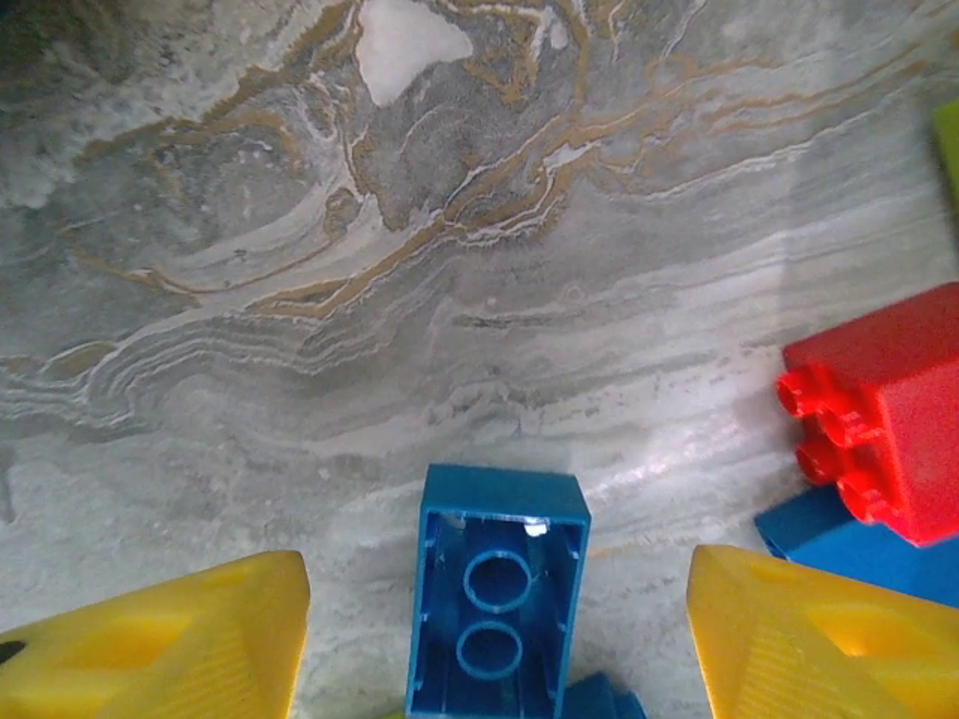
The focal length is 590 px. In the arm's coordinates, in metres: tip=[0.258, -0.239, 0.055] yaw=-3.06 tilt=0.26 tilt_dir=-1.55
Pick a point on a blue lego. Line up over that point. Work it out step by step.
Blue lego: at (504, 532)
Spot straight below the gripper: (493, 532)
Offset right in the picture ~ 0.002 m
Offset up in the picture ~ -0.001 m
Picture right, in the arm's axes = (cos(yaw), sin(yaw)) = (cos(-3.06), sin(-3.06)) = (-0.997, -0.082)
Picture up, in the arm's axes = (-sin(yaw), cos(yaw)) = (0.082, -0.997)
Move = offset right * picture right + offset up * picture up = 0.002 * (-0.997, -0.082) + (-0.001) * (0.082, -0.997) = (-0.002, 0.001) m
New position = tip + move = (0.258, -0.239) + (-0.002, 0.001) = (0.256, -0.238) m
Distance to move = sqrt((-0.002)**2 + 0.001**2) = 0.002 m
Lined up before the move (within 0.02 m)? 0.002 < 0.02, so yes
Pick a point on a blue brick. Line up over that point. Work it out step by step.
Blue brick: at (585, 692)
Spot straight below the gripper: (493, 532)
Offset right in the picture ~ 0.022 m
Offset up in the picture ~ -0.053 m
Picture right, in the arm's axes = (cos(yaw), sin(yaw)) = (cos(-3.06), sin(-3.06)) = (-0.997, -0.082)
Picture up, in the arm's axes = (-sin(yaw), cos(yaw)) = (0.082, -0.997)
Move = offset right * picture right + offset up * picture up = 0.022 * (-0.997, -0.082) + (-0.053) * (0.082, -0.997) = (-0.026, 0.051) m
New position = tip + move = (0.258, -0.239) + (-0.026, 0.051) = (0.232, -0.188) m
Distance to move = sqrt((-0.026)**2 + 0.051**2) = 0.057 m
Lined up before the move (within 0.02 m)? 0.057 >= 0.02, so no
